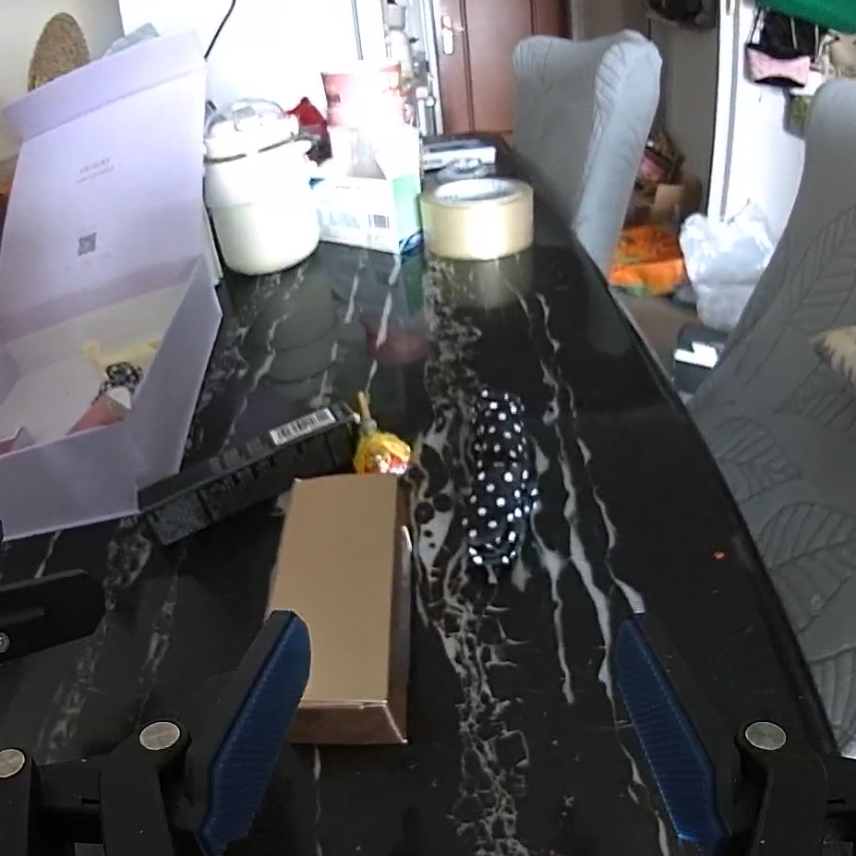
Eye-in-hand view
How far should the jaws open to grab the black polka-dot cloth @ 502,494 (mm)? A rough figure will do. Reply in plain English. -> About 27 mm, judging by the image.
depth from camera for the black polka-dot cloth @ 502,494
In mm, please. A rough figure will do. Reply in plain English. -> Maybe 238 mm.
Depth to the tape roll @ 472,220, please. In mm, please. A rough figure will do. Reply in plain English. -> I'd say 449 mm.
